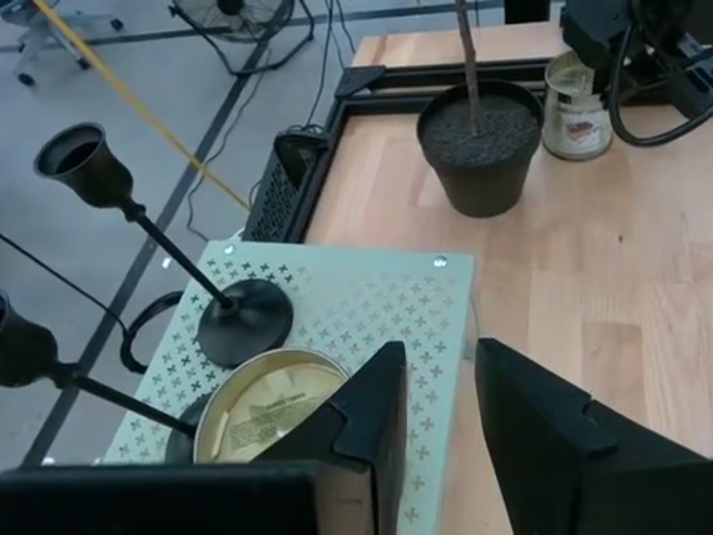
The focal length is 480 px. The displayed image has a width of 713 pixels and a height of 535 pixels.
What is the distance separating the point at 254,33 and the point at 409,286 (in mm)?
2380

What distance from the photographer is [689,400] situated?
35.6 cm

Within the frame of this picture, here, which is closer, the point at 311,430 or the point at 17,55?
the point at 311,430

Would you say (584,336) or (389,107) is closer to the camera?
(584,336)

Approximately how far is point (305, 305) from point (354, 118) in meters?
0.39

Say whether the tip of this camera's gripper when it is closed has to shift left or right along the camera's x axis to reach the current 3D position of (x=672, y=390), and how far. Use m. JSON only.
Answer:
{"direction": "right", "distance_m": 0.235}

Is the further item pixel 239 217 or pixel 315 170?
pixel 239 217

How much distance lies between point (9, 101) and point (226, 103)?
4.761ft

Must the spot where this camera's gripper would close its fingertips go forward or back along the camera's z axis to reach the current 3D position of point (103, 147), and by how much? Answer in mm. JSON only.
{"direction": "forward", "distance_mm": 104}

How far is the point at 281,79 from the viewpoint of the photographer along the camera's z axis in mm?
2281

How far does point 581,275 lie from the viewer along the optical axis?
43.9 cm

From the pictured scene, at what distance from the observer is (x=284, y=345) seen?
0.33 metres

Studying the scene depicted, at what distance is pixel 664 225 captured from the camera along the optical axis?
0.44m

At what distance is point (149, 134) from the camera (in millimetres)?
2304

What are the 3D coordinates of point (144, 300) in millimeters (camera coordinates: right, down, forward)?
(-727, 116, 1711)

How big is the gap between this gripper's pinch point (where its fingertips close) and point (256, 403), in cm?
14.3

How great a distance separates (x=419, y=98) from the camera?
0.62m

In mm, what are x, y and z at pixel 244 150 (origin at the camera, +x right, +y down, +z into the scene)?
(-467, -490, 2064)

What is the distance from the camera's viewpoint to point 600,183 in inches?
19.23

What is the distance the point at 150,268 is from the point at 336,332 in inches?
64.87

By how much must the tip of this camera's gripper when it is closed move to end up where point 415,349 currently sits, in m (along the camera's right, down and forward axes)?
(0.019, 0.031, 0.189)

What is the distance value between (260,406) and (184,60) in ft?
9.17

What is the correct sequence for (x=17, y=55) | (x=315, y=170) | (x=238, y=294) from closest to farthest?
(x=238, y=294) → (x=315, y=170) → (x=17, y=55)

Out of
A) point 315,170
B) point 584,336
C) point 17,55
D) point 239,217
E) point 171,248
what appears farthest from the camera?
point 17,55

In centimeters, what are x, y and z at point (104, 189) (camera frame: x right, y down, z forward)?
(-11.1, -3.4, 22.0)

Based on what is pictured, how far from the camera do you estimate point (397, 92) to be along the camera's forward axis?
63.6 centimetres

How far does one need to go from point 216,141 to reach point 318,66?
596mm
